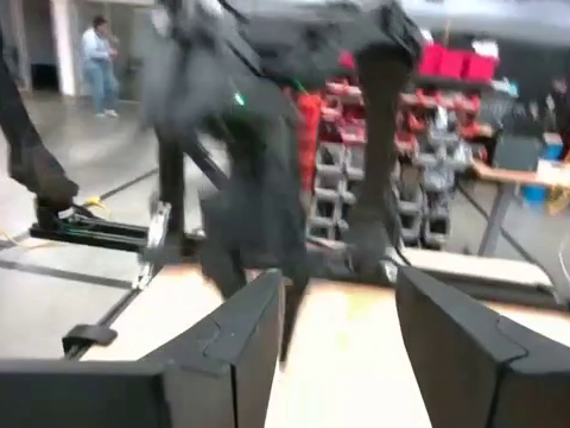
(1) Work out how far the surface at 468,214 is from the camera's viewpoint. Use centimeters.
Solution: The z-distance from the camera to the surface at 468,214 is 334 centimetres.
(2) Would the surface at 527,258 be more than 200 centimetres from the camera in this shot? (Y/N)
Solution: Y.
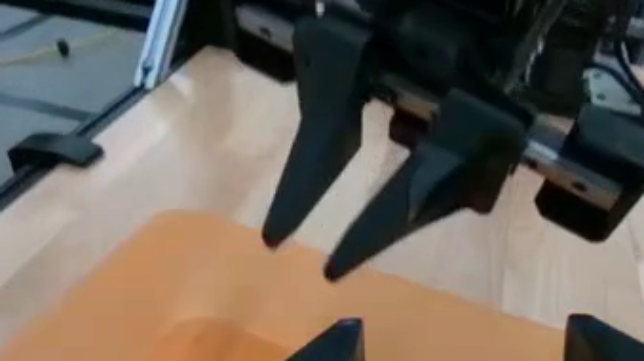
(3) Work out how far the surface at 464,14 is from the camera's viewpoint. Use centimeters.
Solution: The z-distance from the camera to the surface at 464,14 is 23 centimetres.
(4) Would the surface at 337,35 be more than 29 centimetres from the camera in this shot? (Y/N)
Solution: N.
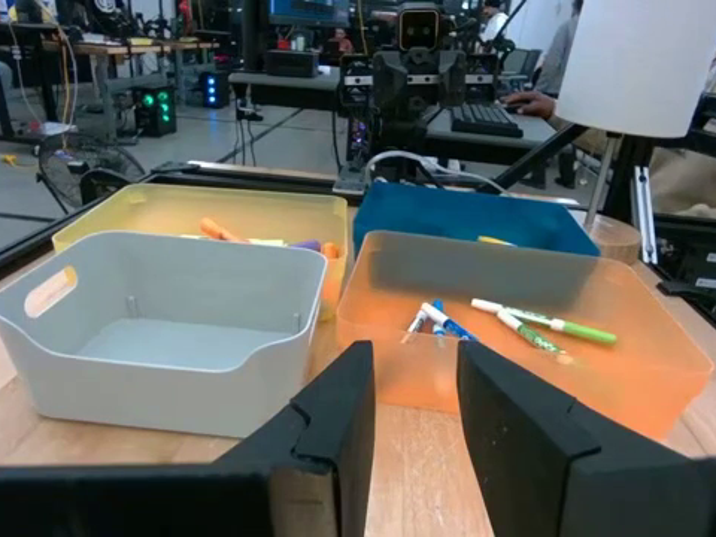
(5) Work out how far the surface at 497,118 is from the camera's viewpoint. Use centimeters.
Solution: The z-distance from the camera to the surface at 497,118 is 116 centimetres.
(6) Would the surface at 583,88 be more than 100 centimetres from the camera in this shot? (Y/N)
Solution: N.
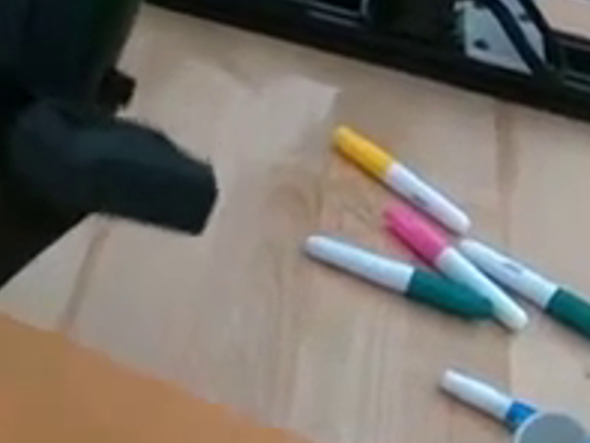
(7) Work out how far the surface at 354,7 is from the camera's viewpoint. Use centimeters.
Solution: The z-distance from the camera to the surface at 354,7 is 63 centimetres.
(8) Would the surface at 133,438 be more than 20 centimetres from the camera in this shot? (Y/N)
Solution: Y.
